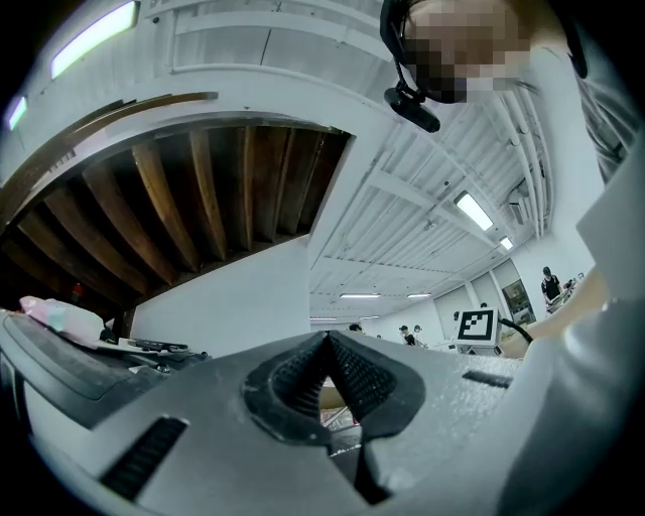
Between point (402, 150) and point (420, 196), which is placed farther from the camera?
point (420, 196)

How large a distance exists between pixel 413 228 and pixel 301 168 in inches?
76.50

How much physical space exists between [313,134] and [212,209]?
2.901 ft

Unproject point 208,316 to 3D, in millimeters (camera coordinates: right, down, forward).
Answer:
(-1052, 549, 1141)

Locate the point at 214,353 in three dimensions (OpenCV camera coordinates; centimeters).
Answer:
(-95.9, 84.7, 103.4)

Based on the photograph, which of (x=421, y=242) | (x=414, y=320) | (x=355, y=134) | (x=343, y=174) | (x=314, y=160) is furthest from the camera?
(x=414, y=320)

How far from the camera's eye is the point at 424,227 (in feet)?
5.420

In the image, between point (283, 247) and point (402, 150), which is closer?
point (402, 150)

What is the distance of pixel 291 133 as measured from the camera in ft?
2.548

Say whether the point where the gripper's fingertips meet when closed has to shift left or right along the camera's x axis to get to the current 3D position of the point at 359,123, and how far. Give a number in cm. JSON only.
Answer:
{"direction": "right", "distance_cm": 23.3}

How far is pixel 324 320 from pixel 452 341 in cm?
506.4

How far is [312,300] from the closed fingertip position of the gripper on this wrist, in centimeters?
455.4

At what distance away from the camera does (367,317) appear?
6384 millimetres

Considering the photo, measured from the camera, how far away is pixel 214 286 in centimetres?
127.2

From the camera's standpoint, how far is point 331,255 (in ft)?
8.962

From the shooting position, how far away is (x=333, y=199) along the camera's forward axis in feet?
4.549

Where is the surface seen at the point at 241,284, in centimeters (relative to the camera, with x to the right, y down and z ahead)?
(-82.1, 27.9, 140.2)

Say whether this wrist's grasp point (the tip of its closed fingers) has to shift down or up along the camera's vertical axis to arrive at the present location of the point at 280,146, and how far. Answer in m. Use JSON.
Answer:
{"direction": "up", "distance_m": 0.763}

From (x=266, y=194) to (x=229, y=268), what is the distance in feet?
2.770

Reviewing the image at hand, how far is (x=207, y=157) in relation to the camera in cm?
64.1

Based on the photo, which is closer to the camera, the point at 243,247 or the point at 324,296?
the point at 243,247

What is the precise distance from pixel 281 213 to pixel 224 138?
934 millimetres

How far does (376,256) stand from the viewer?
9.420 ft

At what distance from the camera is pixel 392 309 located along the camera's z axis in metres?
6.066

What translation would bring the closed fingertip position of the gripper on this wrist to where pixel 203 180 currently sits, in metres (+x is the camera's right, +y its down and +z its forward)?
(-0.700, -0.491, 0.577)

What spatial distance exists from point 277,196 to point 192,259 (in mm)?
927

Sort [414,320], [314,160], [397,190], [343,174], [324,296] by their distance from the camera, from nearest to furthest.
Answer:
[314,160]
[343,174]
[397,190]
[324,296]
[414,320]
